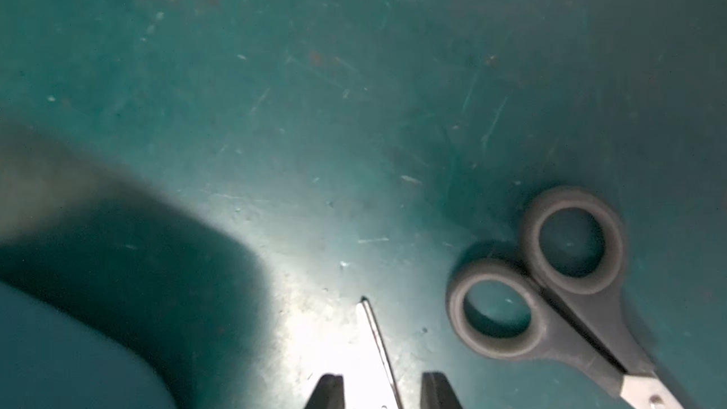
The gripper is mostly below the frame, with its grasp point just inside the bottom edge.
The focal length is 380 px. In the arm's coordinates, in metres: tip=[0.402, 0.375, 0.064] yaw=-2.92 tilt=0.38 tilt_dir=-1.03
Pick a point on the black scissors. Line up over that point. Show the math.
Black scissors: pixel (576, 332)
Going straight down, the gripper lands at: (380, 318)
Error right in the image ≈ 0.069 m
Error up in the image ≈ 0.001 m
Image right, in the arm's axes = (cos(yaw), sin(yaw)) = (cos(-2.92), sin(-2.92)) = (-0.976, -0.220)
Image up, in the arm's axes = (-sin(yaw), cos(yaw)) = (0.220, -0.976)
Move = error right * image right + error up * image up = 0.069 * (-0.976, -0.220) + 0.001 * (0.220, -0.976) = (-0.067, -0.016) m
Target = tip + move = (0.402, 0.375) + (-0.067, -0.016) = (0.335, 0.359) m
Length of the move = sqrt((-0.067)^2 + (-0.016)^2) = 0.069 m
Lined up to begin with (within 0.02 m)? 0.069 >= 0.02, so no
